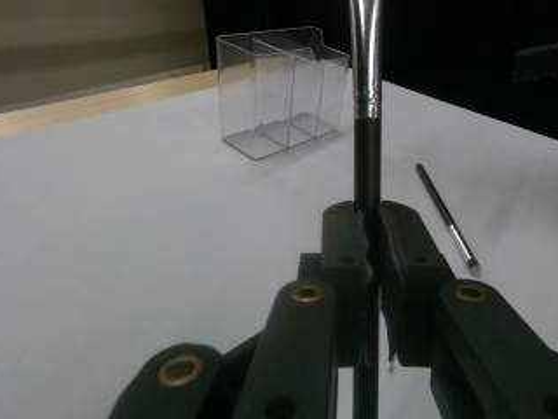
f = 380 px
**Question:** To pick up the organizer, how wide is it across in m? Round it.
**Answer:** Approx. 0.13 m.

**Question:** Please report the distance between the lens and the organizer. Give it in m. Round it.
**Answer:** Approx. 0.33 m.

